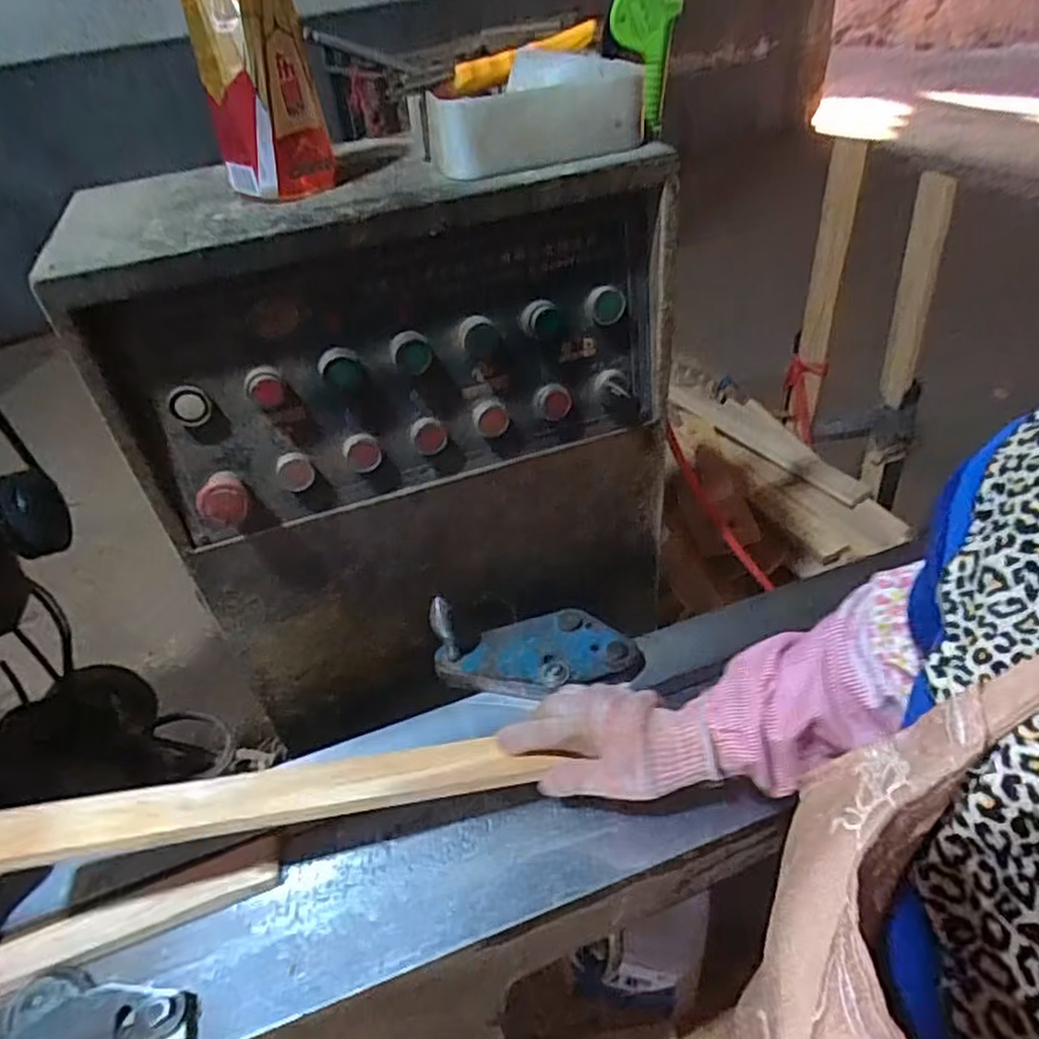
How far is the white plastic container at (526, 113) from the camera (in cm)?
52.0
